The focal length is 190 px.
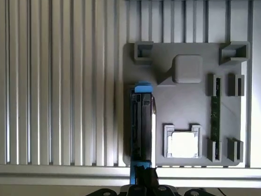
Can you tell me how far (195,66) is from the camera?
0.186m

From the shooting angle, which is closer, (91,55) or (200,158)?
(200,158)

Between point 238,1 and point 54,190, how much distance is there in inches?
18.75

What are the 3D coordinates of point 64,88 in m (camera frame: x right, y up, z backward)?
(-0.119, 0.017, -0.335)

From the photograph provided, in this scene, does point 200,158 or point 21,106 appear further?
point 21,106

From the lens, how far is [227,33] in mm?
326

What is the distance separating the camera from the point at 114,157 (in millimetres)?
333

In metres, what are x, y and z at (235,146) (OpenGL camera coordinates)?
(0.172, -0.079, -0.296)

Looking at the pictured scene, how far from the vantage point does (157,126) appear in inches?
12.73

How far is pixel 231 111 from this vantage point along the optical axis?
1.048 feet

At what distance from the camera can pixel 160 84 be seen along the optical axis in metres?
0.314

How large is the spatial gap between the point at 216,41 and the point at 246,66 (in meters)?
0.069

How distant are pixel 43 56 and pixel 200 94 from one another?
11.35 inches

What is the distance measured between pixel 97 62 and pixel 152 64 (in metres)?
0.097

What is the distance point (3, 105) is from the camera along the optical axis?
1.109 feet

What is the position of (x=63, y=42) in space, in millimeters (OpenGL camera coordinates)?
(-122, 99, -336)

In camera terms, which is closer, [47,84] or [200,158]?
[200,158]

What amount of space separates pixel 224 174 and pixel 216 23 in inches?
10.64

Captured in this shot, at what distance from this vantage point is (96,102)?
0.333 m

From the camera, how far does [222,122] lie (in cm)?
31.9

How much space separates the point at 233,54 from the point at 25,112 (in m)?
0.382
